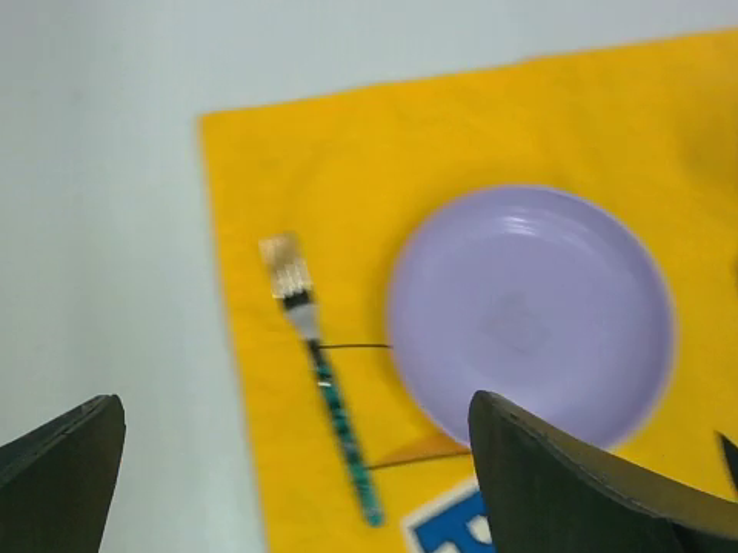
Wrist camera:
Input: Tell me the sideways offset of the plate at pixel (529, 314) relative to the end effector.
Output: Right by 17.1 centimetres
Input: How much farther forward along the gripper's axis is the plate than the fingertips?
Output: 21.2 centimetres
